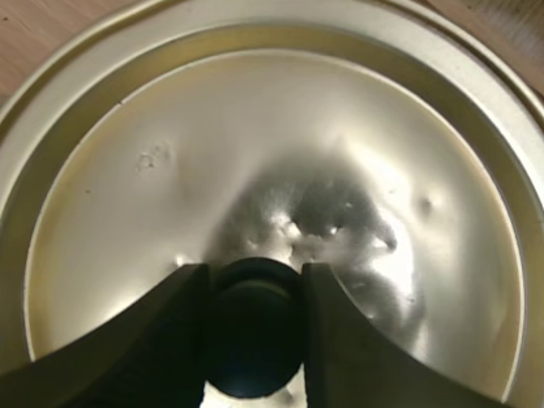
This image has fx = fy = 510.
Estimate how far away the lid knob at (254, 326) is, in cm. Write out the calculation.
Physical size ≈ 3.2 cm
Edges: (254, 258), (254, 398)
Size in pixels = 398 − 258 = 140 px
Distance = focal length × physical size ÷ size in pixels = 510 × 3.2 ÷ 140 = 11.7 cm
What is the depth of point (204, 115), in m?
0.14
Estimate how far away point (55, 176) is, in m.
0.14
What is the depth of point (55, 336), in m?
0.14
